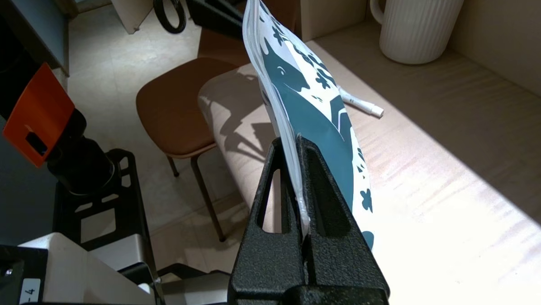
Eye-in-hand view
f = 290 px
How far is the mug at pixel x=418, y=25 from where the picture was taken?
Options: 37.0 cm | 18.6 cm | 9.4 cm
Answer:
37.0 cm
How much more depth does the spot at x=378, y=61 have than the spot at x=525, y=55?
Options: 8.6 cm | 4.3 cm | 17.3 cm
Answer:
8.6 cm
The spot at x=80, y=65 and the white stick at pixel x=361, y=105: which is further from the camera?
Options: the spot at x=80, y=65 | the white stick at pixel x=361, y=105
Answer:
the spot at x=80, y=65
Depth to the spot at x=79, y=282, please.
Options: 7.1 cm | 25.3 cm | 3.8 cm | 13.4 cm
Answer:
25.3 cm
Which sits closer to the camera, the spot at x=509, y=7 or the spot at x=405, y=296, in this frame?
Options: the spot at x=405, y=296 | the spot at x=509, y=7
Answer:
the spot at x=405, y=296
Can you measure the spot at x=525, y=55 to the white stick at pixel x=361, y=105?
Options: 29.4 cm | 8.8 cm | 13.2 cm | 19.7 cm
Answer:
19.7 cm
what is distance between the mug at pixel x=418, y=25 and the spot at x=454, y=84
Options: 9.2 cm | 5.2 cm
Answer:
9.2 cm
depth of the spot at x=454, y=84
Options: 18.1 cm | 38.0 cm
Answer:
38.0 cm
